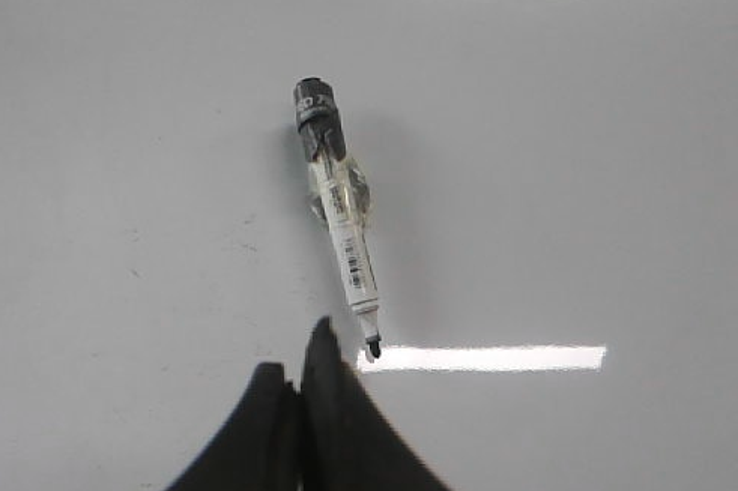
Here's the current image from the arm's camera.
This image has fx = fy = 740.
left or right for the marker at pixel (340, 189)
=> right
The marker at pixel (340, 189) — how far ahead of the fingertips along the approach axis? I need it in inches.
=> approx. 9.2 inches
